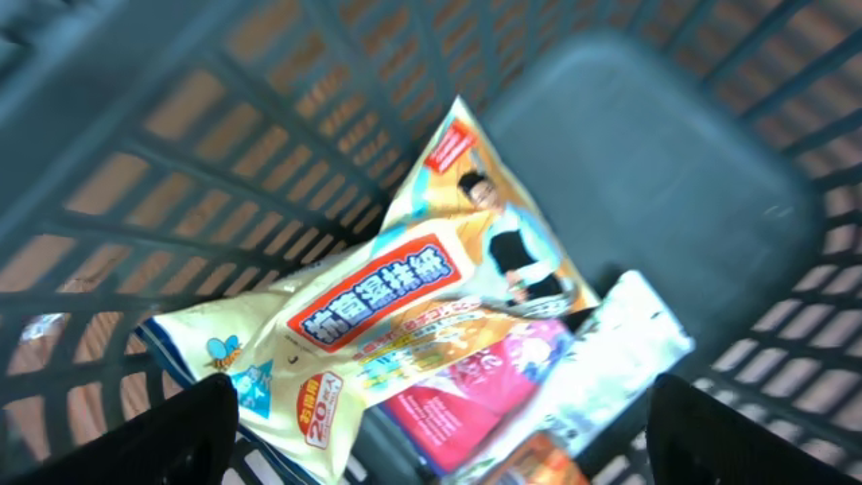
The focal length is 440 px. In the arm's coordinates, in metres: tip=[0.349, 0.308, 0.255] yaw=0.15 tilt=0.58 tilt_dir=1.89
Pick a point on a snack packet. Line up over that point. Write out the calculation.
Snack packet: pixel (633, 341)
Where the gripper would land: (461, 334)
Offset right in the picture ≈ 0.109 m
Offset up in the picture ≈ -0.007 m
Picture right, in the arm's axes = (cos(yaw), sin(yaw)) = (cos(0.15), sin(0.15)) = (0.989, 0.149)
Picture up, in the arm's axes = (-sin(yaw), cos(yaw)) = (-0.149, 0.989)
Move = offset right · picture right + offset up · picture up = 0.109 · (0.989, 0.149) + (-0.007) · (-0.149, 0.989) = (0.109, 0.009) m
New position = tip + move = (0.349, 0.308) + (0.109, 0.009) = (0.458, 0.317) m
Distance to move = √(0.109² + 0.009²) = 0.109 m
Lined up to begin with (within 0.02 m)? 0.109 ≥ 0.02, so no
